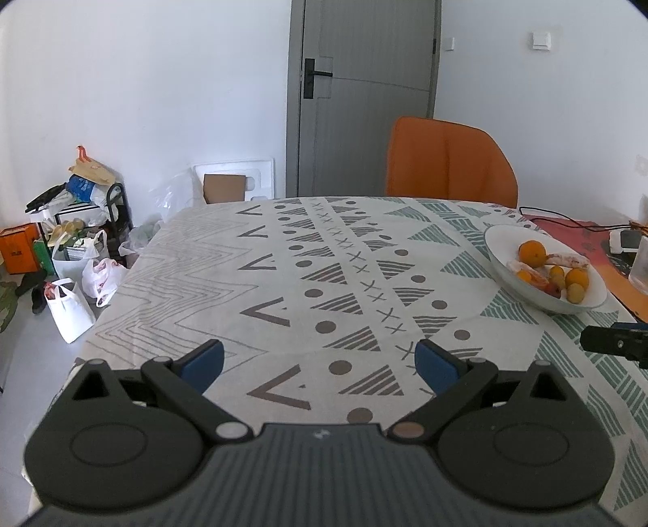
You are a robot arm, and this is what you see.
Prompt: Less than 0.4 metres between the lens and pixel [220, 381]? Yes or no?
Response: yes

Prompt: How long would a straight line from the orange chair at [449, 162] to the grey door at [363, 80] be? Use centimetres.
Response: 97.3 centimetres

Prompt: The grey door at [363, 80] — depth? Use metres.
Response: 1.436 metres

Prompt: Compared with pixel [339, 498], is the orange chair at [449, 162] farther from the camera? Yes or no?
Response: yes

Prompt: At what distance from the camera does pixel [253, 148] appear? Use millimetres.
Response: 1553 millimetres

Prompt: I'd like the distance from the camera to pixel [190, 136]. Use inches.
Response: 56.7 inches

